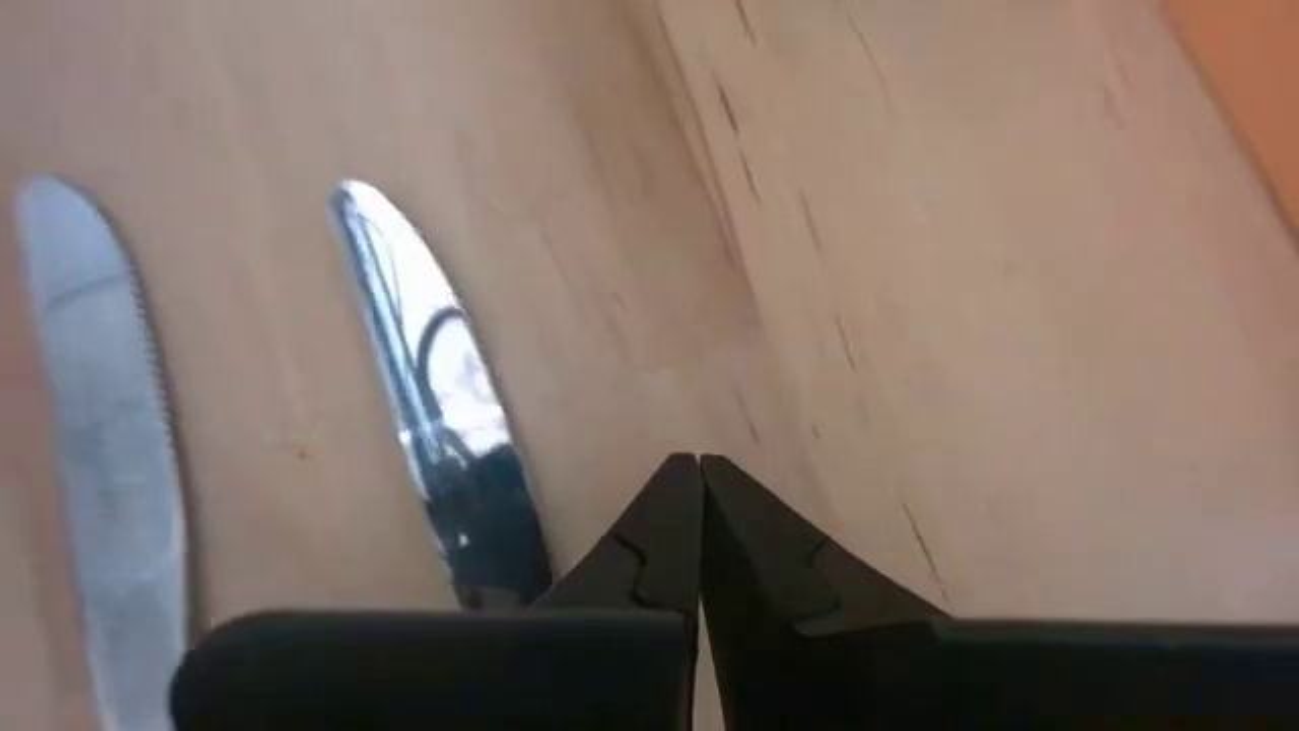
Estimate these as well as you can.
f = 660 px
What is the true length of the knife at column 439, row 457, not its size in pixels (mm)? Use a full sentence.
Measured along its longest side, the knife at column 439, row 457 is about 82 mm.
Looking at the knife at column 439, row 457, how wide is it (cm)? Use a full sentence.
To grasp the knife at column 439, row 457, the gripper must open about 1.9 cm.
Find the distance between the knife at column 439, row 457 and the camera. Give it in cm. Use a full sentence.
The estimated depth of the knife at column 439, row 457 from the camera is 12.0 cm.
